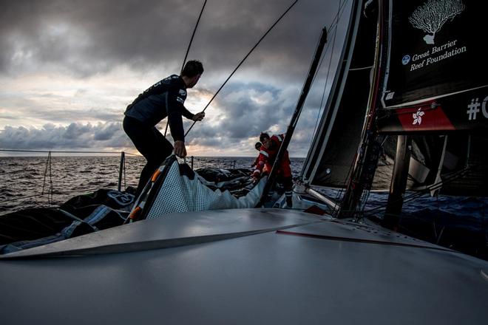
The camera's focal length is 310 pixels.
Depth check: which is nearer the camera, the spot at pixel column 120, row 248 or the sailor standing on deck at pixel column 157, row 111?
The spot at pixel column 120, row 248
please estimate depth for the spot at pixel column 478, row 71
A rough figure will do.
2.4m
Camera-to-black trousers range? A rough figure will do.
3.3m
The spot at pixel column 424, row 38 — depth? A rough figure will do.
2.9m
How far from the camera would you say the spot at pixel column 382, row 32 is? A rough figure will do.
3.1m
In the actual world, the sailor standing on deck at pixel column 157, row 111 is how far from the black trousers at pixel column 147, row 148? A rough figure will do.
0.4m
